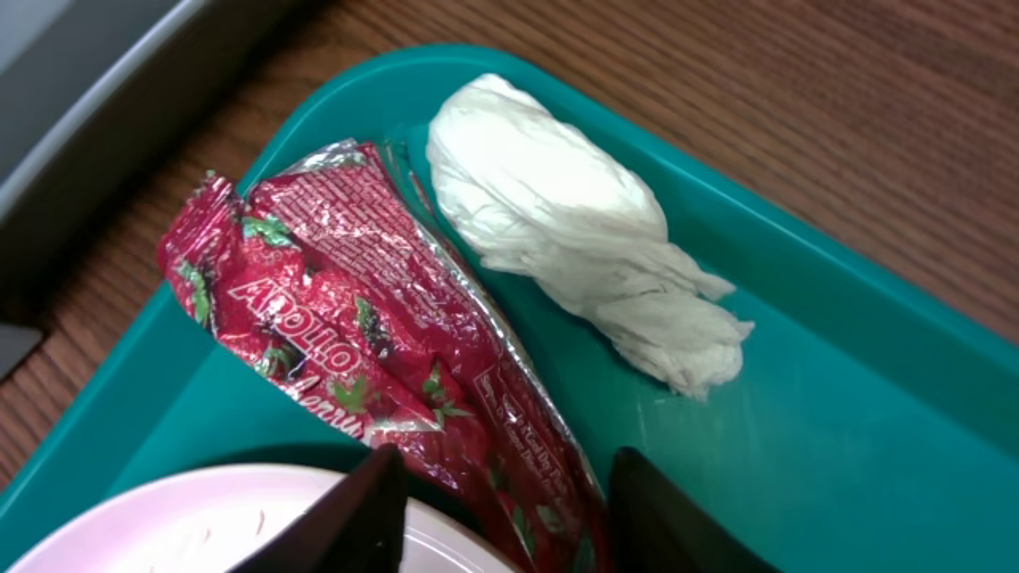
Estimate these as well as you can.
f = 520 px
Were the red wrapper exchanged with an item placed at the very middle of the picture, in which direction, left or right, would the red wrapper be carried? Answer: right
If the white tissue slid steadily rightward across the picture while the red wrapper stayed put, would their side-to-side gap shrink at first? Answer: no
